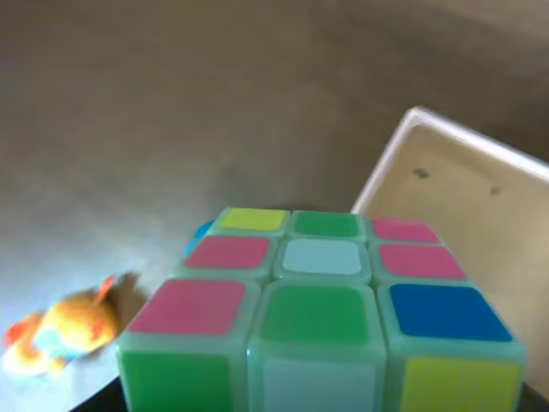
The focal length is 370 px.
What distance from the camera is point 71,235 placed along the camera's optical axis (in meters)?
0.39

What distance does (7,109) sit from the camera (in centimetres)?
44.0

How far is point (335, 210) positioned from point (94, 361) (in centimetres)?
28.0

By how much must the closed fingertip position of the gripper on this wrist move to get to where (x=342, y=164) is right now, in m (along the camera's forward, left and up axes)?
(0.177, -0.043, 0.065)

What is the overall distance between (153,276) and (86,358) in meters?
0.12

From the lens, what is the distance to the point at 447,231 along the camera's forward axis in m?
0.24

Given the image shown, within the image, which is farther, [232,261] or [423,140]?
[423,140]

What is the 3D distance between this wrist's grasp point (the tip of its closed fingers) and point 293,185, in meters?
0.20

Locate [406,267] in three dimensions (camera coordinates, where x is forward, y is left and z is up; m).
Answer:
(0.077, -0.028, -0.013)

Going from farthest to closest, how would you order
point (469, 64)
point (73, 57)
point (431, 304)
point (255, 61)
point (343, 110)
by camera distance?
1. point (73, 57)
2. point (255, 61)
3. point (343, 110)
4. point (469, 64)
5. point (431, 304)

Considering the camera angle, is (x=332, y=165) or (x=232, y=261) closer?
(x=232, y=261)

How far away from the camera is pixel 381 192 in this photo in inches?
10.14

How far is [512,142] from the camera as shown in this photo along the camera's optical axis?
22.3 cm

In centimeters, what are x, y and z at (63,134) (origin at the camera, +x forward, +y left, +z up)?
(40.0, 21.7, 7.4)

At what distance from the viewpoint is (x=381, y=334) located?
0.06 meters

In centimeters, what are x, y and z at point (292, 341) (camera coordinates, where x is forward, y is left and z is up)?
(5.6, -0.3, -2.1)

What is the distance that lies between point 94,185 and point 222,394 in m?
0.36

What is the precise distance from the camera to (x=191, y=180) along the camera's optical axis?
32.9 cm

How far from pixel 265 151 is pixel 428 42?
142 mm

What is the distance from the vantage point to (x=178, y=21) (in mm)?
342

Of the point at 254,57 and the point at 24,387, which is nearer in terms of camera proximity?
the point at 254,57

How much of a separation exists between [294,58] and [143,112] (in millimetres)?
154

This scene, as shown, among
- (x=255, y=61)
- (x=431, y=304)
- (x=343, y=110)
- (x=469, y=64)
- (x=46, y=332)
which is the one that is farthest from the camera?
(x=46, y=332)

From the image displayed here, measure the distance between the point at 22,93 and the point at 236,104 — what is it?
0.904ft

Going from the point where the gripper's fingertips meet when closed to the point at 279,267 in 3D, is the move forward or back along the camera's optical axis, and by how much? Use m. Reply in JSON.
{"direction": "back", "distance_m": 0.017}

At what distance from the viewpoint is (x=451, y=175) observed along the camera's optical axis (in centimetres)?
23.8

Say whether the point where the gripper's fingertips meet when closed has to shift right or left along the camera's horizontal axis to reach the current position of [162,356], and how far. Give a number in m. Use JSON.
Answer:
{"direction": "left", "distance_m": 0.024}
